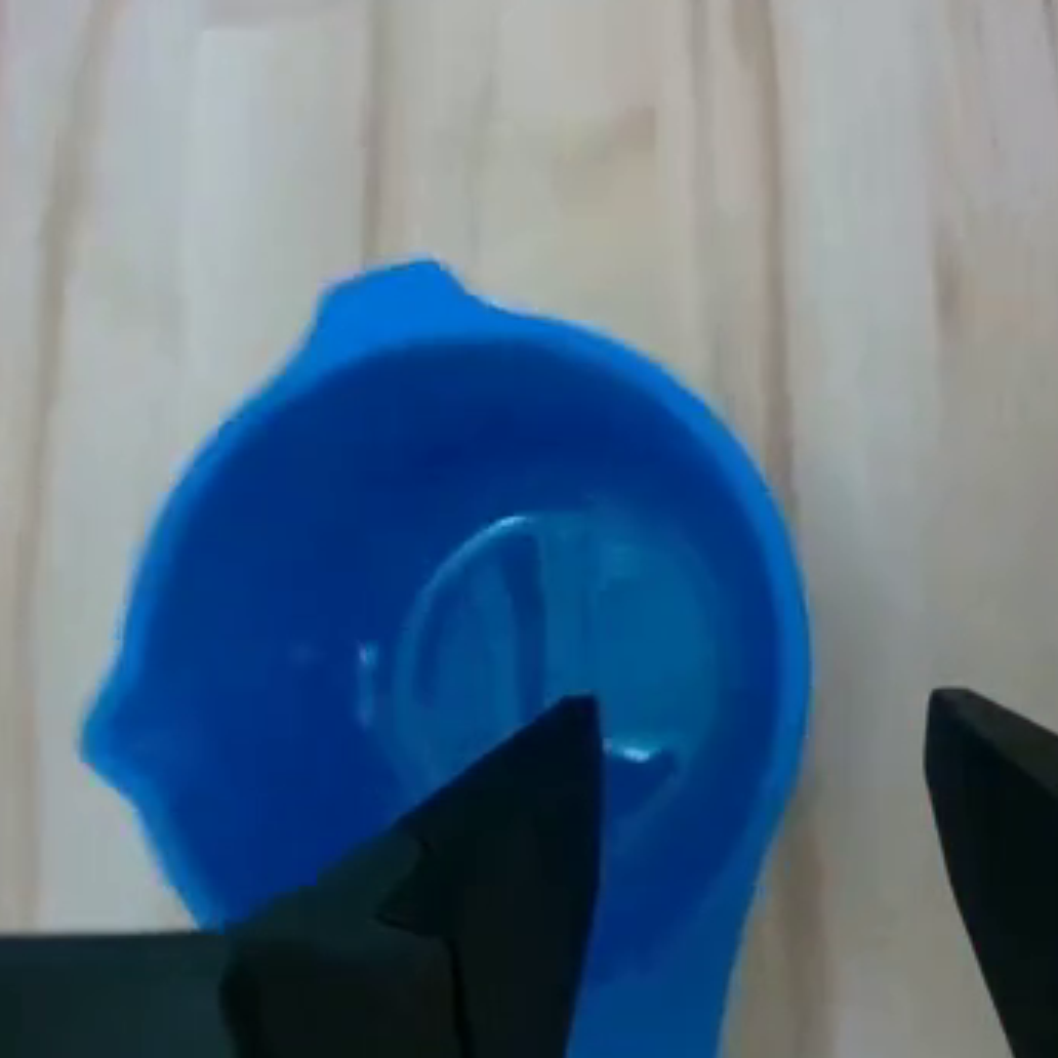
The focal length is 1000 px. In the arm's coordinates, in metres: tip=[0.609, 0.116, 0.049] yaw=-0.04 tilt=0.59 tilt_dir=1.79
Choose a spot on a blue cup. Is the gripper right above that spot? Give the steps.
Blue cup: at (465, 539)
Spot straight below the gripper: (762, 738)
Offset right in the picture ≈ -0.046 m
Offset up in the picture ≈ 0.031 m
Picture right, in the arm's axes = (cos(yaw), sin(yaw)) = (cos(-0.04), sin(-0.04)) = (0.999, -0.040)
Picture up, in the arm's axes = (-sin(yaw), cos(yaw)) = (0.040, 0.999)
Move = offset right × picture right + offset up × picture up = -0.046 × (0.999, -0.040) + 0.031 × (0.040, 0.999) = (-0.045, 0.033) m
New position = tip + move = (0.609, 0.116) + (-0.045, 0.033) = (0.564, 0.149) m
Distance to move = √((-0.045)² + 0.033²) = 0.056 m
Lined up (within 0.02 m)? 0.056 ≥ 0.02, so no
